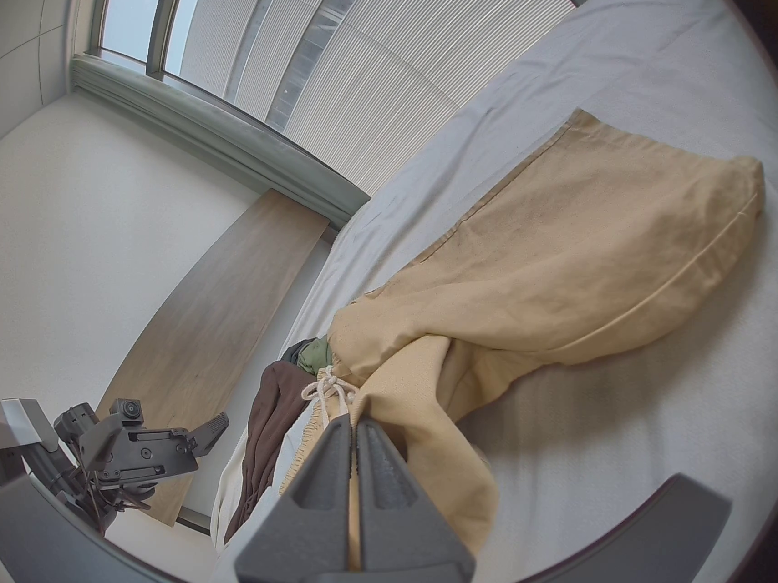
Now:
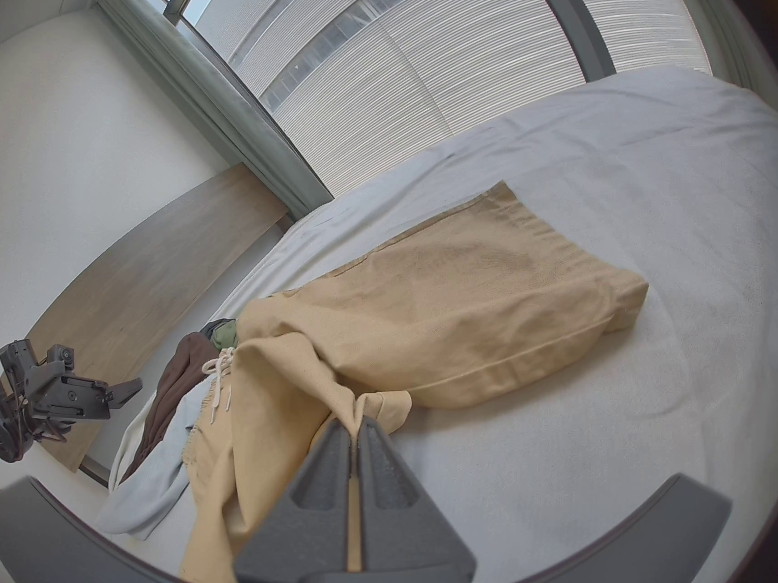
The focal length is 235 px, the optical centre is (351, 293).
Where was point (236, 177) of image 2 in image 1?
[270, 203]
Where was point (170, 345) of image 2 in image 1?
[249, 381]
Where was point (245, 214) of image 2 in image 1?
[289, 236]
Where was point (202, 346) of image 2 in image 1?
[291, 373]
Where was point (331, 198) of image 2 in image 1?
[368, 197]
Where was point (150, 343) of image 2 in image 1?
[228, 383]
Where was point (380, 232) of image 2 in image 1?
[455, 201]
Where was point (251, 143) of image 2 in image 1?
[274, 166]
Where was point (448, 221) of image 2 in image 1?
[539, 163]
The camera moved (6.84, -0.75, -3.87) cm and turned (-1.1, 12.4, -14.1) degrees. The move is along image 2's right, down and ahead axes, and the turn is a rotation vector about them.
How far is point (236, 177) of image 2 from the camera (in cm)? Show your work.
In image 1: (270, 203)
Lens distortion: too large to triangulate
Depth ≈ 109.1 cm
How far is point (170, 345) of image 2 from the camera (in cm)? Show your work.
In image 1: (249, 381)
Lens distortion: too large to triangulate
Depth ≈ 73.3 cm
